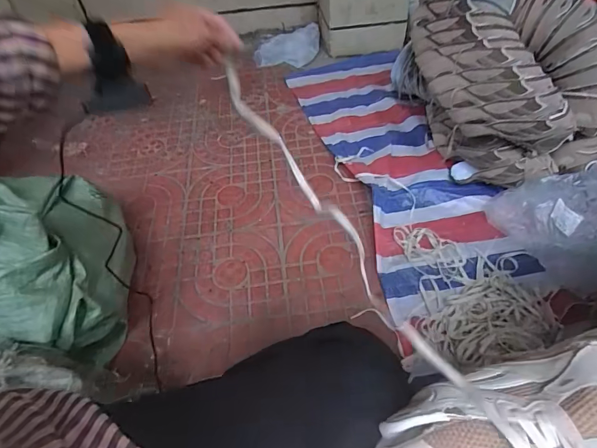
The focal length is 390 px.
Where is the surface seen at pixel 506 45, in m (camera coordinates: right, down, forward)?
(0.448, -0.385, 0.796)

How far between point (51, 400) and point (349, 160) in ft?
2.863

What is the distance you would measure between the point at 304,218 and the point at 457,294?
41.0cm

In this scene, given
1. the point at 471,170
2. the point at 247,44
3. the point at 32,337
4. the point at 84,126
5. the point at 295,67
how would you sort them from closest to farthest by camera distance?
the point at 32,337 < the point at 471,170 < the point at 84,126 < the point at 295,67 < the point at 247,44

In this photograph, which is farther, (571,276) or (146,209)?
(146,209)

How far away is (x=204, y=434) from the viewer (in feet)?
1.330

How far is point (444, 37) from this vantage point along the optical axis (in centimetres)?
88.0

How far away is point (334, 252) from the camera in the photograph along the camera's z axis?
934 mm

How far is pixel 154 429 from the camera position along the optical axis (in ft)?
1.335

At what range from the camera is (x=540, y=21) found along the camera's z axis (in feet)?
2.724

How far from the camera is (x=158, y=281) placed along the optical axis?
93.0 cm

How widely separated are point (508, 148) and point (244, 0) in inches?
44.00

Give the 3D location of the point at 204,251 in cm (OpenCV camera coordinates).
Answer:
(-23.0, 6.6, 96.4)

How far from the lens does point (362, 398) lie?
0.390 meters

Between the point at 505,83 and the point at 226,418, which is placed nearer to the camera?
the point at 226,418

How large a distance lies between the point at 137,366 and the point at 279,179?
568mm

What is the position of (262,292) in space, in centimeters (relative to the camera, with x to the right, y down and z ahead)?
(-8.1, 15.5, 89.3)

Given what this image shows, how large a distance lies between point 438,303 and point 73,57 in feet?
2.522

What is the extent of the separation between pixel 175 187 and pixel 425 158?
716 mm

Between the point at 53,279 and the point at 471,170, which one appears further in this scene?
the point at 471,170

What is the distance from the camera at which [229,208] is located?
1.060 m

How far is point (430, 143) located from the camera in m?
1.098

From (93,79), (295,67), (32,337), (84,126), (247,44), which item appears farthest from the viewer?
(247,44)
